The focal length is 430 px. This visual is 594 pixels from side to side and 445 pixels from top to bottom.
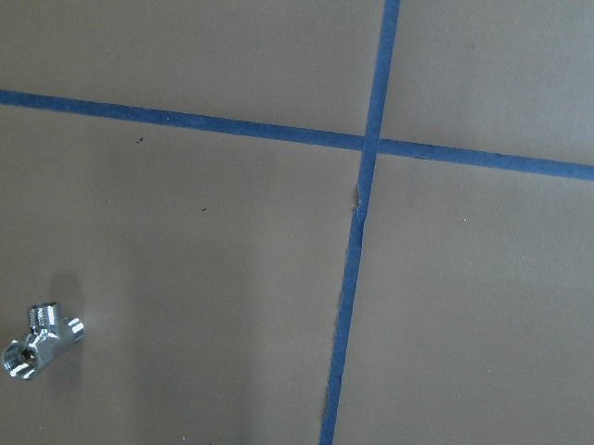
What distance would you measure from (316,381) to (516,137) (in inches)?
8.73

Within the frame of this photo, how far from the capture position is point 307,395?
316 mm

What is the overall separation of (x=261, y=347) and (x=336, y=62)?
207 millimetres

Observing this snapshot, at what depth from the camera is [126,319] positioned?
1.025 feet

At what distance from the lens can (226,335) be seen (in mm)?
312

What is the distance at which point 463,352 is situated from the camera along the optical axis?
0.310 metres

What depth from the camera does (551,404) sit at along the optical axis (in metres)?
0.314

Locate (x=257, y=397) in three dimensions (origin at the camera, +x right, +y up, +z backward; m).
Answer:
(-0.030, -0.130, -0.317)

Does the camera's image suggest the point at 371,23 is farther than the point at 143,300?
No

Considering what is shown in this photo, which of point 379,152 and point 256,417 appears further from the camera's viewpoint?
point 256,417

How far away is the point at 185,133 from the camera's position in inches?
11.66

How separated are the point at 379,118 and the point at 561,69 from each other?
126mm

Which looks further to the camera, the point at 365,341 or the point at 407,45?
the point at 365,341

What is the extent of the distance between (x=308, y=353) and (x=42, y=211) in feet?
0.708

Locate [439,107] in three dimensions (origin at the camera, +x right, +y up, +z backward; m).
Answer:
(0.096, 0.077, -0.291)

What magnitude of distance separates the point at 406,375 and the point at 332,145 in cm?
17.5

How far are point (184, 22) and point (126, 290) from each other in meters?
0.191

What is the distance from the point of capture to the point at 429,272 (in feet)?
0.997

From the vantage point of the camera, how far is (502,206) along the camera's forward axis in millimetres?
298

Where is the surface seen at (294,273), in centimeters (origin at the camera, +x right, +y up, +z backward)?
(-0.2, -3.8, -30.6)

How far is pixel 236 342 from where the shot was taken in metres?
0.313
